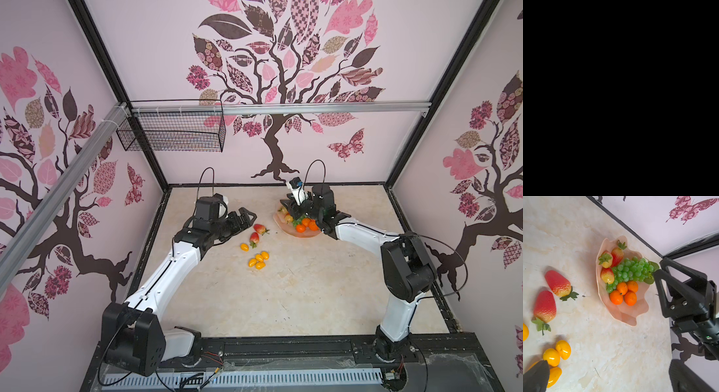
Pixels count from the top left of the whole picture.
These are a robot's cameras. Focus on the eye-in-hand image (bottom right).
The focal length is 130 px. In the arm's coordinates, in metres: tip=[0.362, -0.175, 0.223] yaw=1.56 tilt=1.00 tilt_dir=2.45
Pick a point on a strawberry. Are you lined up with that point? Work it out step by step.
Strawberry: at (545, 306)
Spot straight below the gripper: (529, 346)
Gap right in the picture ≈ 0.012 m
Gap up in the picture ≈ 0.067 m
Picture right, in the arm's axes = (cos(yaw), sin(yaw)) = (cos(1.56), sin(1.56)) = (0.011, 1.000)
Picture up, in the arm's axes = (-sin(yaw), cos(yaw)) = (-1.000, 0.011)
Move = gap right × picture right + gap up × picture up = 0.012 × (0.011, 1.000) + 0.067 × (-1.000, 0.011) = (-0.067, 0.013) m
Goal = tip + move = (0.362, -0.175) + (-0.067, 0.013) = (0.295, -0.162) m
Length of the move = √((-0.067)² + 0.013²) = 0.068 m
Lined up (within 0.02 m)? 0.068 ≥ 0.02, so no
